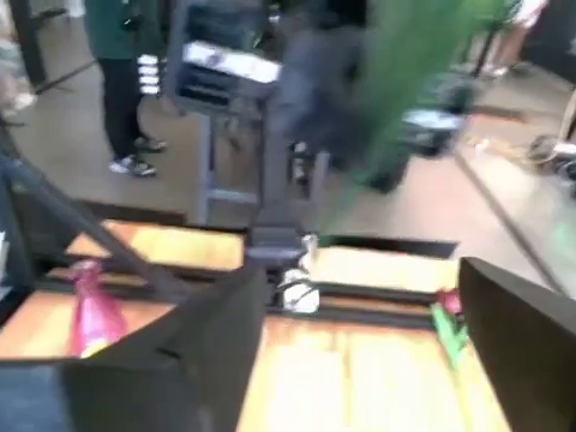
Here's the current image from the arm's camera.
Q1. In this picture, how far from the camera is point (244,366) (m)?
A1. 0.090 m.

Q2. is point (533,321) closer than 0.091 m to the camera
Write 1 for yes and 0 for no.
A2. 1

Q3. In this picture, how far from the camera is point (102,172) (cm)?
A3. 241.3 cm.

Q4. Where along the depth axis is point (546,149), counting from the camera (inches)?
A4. 142.0 in.

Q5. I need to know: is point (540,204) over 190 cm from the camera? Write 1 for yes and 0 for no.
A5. 1

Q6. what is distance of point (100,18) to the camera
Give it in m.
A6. 1.720 m.

